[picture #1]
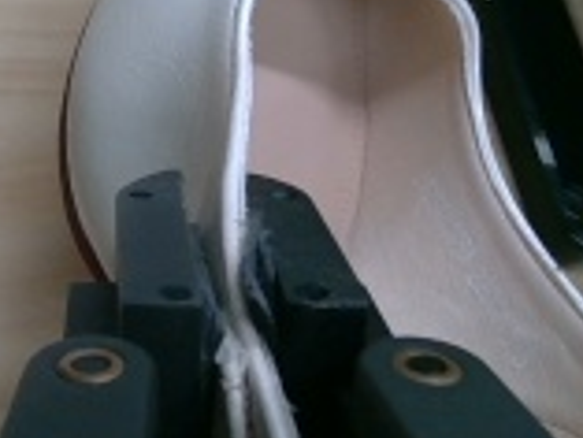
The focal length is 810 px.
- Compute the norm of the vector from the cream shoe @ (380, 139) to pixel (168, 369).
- 3.9 inches
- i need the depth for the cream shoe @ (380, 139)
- 6.7 inches
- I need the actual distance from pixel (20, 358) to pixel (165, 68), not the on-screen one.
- 3.2 inches
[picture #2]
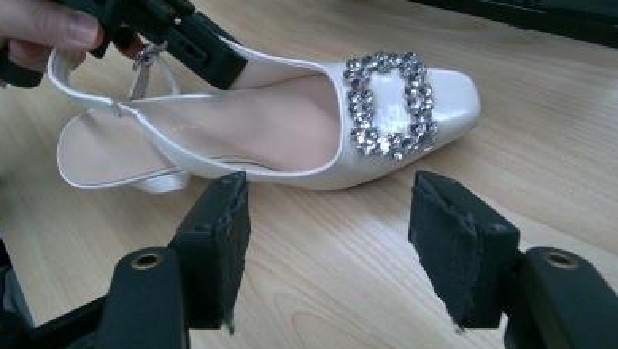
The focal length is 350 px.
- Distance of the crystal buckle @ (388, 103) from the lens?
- 6.8 inches
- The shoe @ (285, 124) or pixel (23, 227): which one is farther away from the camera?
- pixel (23, 227)
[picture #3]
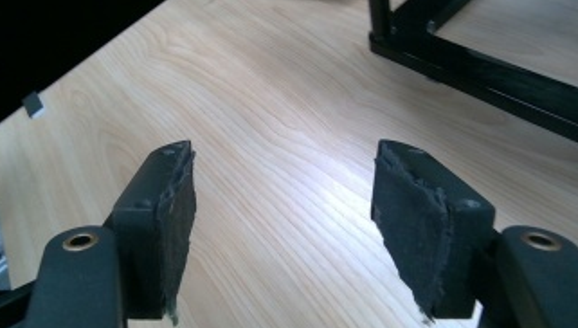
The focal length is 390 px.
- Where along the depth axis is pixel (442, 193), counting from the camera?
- 3.0 inches
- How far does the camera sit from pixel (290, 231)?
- 10.4 inches
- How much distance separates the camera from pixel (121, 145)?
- 14.2 inches
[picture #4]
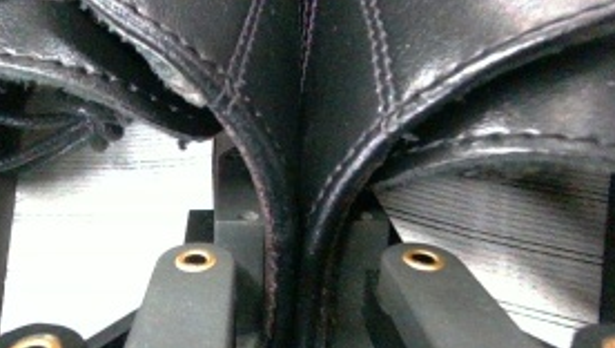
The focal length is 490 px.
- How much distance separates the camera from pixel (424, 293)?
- 2.7 inches
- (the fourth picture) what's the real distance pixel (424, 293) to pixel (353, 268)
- 0.7 inches
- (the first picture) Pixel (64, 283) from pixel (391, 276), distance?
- 2.7 inches
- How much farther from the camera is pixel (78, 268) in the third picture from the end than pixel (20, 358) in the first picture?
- 3.0 inches
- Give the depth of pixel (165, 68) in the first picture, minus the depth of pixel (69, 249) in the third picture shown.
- 2.0 inches
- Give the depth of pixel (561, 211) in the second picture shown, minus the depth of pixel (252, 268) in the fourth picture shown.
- 3.4 inches
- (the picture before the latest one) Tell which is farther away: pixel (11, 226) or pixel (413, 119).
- pixel (11, 226)
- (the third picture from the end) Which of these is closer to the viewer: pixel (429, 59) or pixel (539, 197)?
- pixel (539, 197)
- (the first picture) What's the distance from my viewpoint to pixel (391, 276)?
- 6.4 inches
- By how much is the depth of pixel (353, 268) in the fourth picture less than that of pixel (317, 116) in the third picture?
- 9.0 inches
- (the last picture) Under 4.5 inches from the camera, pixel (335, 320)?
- yes
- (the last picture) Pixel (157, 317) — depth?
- 2.3 inches
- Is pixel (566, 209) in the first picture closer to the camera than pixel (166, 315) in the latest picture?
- no
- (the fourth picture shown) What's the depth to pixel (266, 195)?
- 3.1 inches
